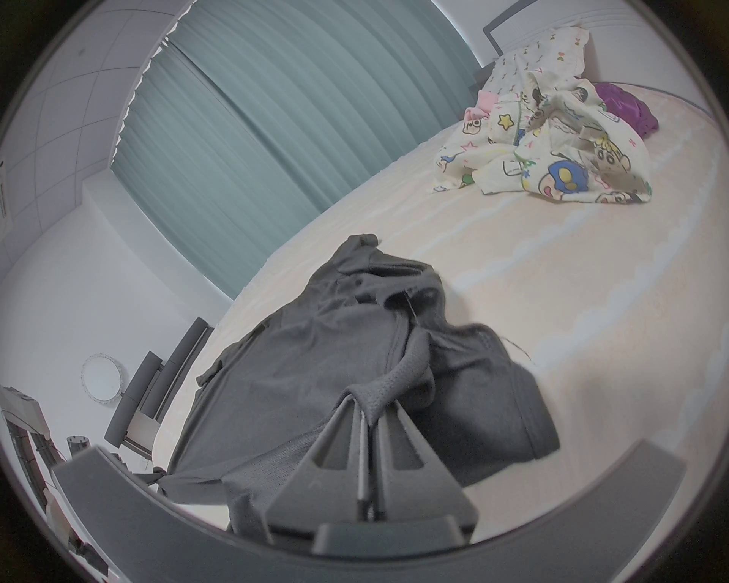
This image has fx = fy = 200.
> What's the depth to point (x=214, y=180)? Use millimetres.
About 1349 mm.
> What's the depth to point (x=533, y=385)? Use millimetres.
About 70 mm.
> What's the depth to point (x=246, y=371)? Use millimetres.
About 271 mm.
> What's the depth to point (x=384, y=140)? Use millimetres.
About 1168 mm.
